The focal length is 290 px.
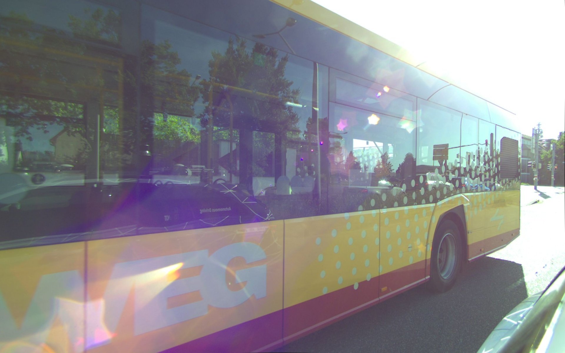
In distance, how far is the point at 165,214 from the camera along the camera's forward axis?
13.3 feet

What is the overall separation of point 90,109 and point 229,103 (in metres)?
1.68

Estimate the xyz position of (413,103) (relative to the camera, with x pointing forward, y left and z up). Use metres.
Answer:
(3.23, -1.50, 0.74)

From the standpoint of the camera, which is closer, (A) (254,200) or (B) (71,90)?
(B) (71,90)

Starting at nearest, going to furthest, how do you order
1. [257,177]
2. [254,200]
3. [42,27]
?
[42,27]
[257,177]
[254,200]

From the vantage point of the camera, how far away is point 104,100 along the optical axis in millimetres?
3545

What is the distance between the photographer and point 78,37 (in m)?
1.34

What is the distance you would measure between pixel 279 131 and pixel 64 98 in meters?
3.16

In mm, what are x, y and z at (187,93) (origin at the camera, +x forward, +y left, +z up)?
(3725, 1164, 973)

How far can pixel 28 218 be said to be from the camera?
10.3 ft

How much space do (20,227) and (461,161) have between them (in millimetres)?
6333

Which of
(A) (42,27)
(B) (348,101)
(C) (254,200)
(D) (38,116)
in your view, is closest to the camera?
(A) (42,27)

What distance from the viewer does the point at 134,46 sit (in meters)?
1.46

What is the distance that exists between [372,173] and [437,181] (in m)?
1.56

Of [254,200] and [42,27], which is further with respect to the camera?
[254,200]

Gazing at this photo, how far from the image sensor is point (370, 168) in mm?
2782

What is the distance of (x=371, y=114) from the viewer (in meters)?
5.82

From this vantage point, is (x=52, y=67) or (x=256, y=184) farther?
(x=52, y=67)

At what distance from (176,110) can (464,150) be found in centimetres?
477

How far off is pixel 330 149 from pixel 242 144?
2.58m

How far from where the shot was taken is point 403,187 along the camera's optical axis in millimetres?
3318

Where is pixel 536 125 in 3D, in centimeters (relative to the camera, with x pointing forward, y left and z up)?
(3311, -2916, 518)

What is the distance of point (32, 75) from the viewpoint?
2.86m
